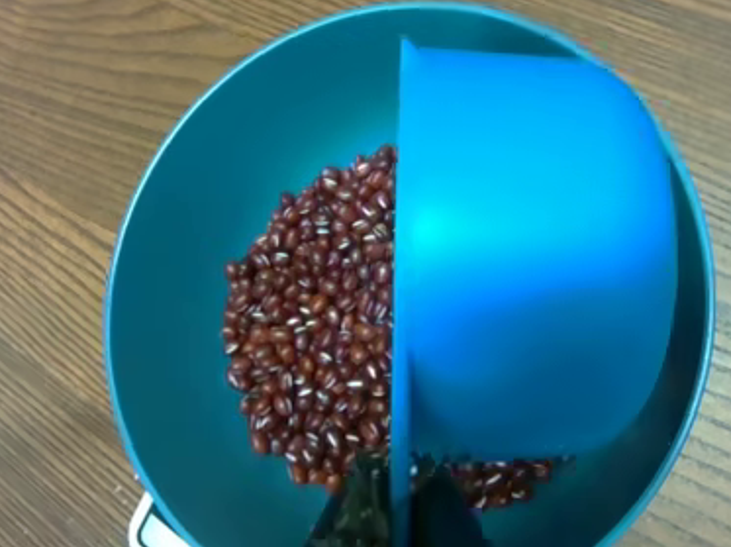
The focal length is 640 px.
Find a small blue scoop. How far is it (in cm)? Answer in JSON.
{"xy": [534, 232], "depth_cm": 10.1}
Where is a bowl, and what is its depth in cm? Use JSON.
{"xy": [298, 110], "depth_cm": 21.5}
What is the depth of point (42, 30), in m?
0.359
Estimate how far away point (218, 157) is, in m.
0.210
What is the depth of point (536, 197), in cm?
10.2
